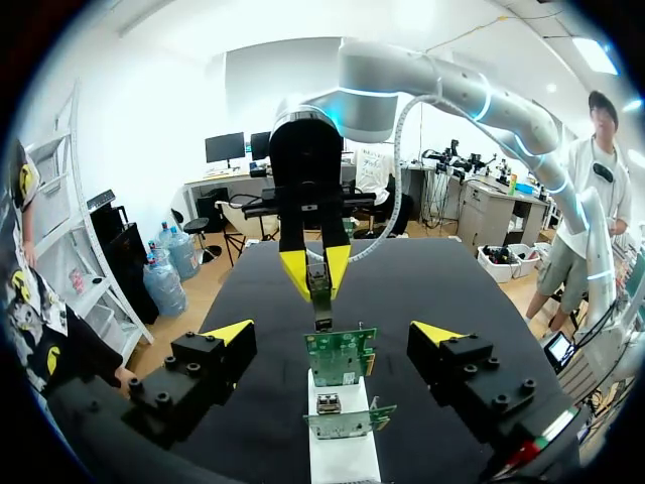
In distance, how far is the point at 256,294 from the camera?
0.431 m

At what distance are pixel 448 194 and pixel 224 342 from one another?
253.9cm

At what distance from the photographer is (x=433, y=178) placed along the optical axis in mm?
2213

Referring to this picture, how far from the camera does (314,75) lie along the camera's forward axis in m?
2.066

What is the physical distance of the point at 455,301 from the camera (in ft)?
1.279

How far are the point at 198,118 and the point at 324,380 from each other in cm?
325.6

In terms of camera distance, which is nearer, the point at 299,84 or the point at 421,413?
the point at 421,413

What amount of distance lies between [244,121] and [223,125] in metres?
0.336

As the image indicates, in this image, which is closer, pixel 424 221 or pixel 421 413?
pixel 421 413

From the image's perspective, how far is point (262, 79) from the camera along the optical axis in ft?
6.775

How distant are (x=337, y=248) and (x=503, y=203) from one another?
199.7cm

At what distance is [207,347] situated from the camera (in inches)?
2.53

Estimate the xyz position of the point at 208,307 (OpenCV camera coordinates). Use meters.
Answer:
(-0.928, 0.454, 1.358)

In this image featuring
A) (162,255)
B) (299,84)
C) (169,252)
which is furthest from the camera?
(299,84)

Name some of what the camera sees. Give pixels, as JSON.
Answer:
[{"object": "small boxy metal port", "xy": [329, 404]}]

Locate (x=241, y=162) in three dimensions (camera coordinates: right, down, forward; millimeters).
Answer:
(-1222, -1137, 2538)

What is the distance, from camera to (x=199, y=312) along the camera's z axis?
1.302 m

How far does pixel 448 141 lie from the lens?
92.07 inches
